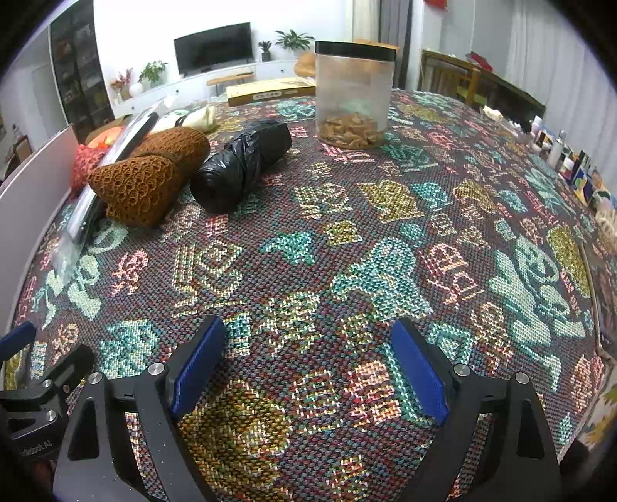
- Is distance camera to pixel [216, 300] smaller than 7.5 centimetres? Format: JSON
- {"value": false}
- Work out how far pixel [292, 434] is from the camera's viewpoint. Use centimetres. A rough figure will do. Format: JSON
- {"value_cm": 8}
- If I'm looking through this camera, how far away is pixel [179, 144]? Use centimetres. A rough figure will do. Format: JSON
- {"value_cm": 17}
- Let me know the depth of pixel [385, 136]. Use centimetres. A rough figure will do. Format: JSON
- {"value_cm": 26}
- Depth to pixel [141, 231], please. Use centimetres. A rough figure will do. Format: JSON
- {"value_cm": 16}
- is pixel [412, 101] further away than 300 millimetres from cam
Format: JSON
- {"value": true}
